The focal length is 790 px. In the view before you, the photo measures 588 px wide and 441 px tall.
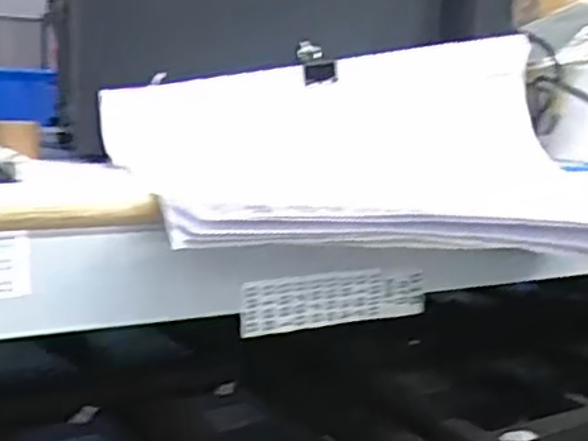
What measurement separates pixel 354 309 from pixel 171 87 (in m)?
0.19

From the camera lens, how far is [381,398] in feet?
1.92

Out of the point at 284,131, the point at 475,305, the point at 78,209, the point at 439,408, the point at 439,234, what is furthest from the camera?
the point at 475,305

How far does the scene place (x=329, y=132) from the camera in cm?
53.7

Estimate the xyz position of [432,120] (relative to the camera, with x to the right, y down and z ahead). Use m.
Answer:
(0.094, -0.068, 0.547)

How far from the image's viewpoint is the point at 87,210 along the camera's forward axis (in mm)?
359

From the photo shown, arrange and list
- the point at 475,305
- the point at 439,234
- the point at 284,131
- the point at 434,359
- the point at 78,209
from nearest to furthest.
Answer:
1. the point at 78,209
2. the point at 439,234
3. the point at 284,131
4. the point at 434,359
5. the point at 475,305

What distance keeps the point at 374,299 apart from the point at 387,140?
0.13 metres

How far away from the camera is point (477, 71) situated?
55.0 cm

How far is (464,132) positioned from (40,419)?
0.36m

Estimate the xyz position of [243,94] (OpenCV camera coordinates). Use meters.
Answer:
(-0.033, -0.083, 0.522)

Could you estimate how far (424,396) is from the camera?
0.60m

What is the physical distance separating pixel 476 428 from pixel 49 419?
301mm

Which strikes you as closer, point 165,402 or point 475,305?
point 165,402

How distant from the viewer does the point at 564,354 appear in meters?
0.76

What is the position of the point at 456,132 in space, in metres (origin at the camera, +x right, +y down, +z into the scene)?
(0.110, -0.059, 0.545)

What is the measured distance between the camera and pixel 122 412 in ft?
1.86

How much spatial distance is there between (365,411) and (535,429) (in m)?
0.12

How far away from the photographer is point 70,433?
51.9 cm

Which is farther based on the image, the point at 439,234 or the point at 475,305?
the point at 475,305

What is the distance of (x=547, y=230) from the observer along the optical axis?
0.42 metres

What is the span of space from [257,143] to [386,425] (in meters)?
0.21

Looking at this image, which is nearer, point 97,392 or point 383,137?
point 383,137
